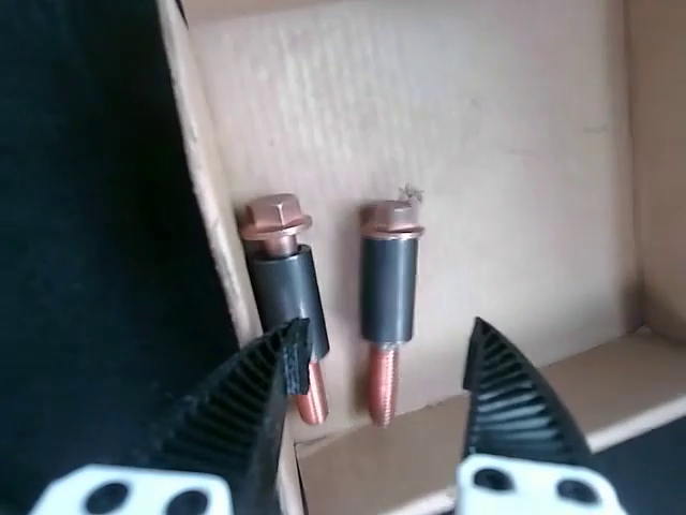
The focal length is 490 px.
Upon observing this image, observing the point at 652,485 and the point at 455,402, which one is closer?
the point at 455,402

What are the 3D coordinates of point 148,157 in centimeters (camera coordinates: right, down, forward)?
(-5.8, -2.8, 14.9)

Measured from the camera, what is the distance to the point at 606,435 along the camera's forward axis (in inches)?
6.19

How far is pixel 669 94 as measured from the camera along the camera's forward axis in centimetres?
16.3

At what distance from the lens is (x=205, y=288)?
16.2 cm

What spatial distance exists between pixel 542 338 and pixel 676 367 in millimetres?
45

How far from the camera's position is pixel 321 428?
0.177 metres

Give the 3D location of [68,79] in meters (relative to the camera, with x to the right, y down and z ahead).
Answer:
(-0.076, -0.048, 0.139)

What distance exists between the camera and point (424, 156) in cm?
16.5

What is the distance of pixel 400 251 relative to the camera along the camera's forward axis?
0.514 ft

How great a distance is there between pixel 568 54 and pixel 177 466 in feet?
0.566

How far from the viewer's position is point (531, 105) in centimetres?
17.0

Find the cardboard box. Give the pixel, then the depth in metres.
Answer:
[482,141], 0.169 metres

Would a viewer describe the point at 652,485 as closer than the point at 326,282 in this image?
No

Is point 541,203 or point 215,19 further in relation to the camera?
point 541,203

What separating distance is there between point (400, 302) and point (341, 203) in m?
0.038

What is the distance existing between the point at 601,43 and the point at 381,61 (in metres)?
0.081

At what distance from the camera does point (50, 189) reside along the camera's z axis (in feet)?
0.474
